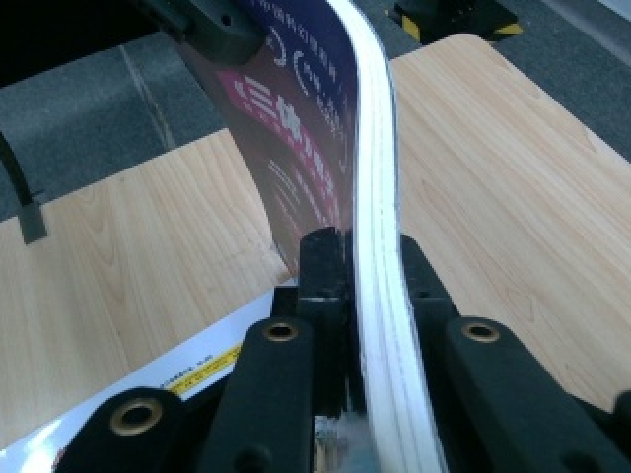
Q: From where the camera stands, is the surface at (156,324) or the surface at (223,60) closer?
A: In the depth comparison of the surface at (156,324) and the surface at (223,60), the closer one is the surface at (223,60).
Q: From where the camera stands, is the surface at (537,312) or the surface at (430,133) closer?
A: In the depth comparison of the surface at (537,312) and the surface at (430,133), the closer one is the surface at (537,312).
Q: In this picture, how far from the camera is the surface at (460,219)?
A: The surface at (460,219) appears at a camera distance of 38.3 centimetres.
